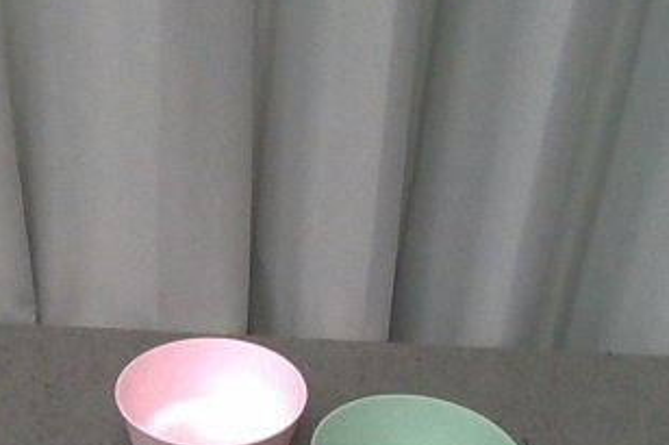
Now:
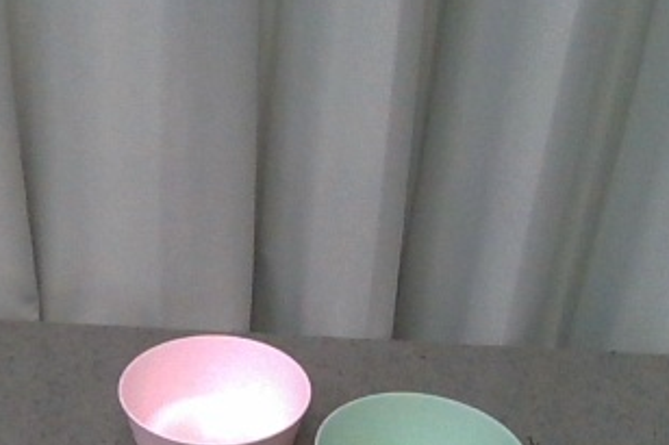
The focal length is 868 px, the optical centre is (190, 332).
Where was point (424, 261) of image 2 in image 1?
[420, 263]
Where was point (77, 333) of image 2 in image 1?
[74, 336]
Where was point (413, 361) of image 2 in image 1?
[410, 363]
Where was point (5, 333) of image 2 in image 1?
[2, 336]
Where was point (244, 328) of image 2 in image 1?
[241, 331]
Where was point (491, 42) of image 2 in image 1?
[486, 45]
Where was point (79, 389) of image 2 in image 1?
[76, 392]
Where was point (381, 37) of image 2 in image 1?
[376, 41]
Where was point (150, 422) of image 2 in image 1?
[147, 424]
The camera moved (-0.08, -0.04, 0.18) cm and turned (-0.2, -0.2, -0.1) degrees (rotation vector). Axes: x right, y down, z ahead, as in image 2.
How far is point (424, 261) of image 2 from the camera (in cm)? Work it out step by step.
Same point in image 1: (420, 263)
Lens distortion: small
Corrected for the turn = (420, 263) rotated by (0.2, 0.2, 0.1) degrees = (423, 260)
Shift in x = 423 - 424 = -1 px, too small to triangulate
Estimated depth ~ 69.0 cm
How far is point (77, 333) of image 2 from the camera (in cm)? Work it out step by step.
Same point in image 1: (74, 336)
Lens distortion: small
Corrected for the turn = (74, 336) rotated by (0.2, 0.2, 0.1) degrees = (77, 333)
Shift in x = 77 - 77 = 0 px, too small to triangulate
Estimated depth ~ 69.5 cm
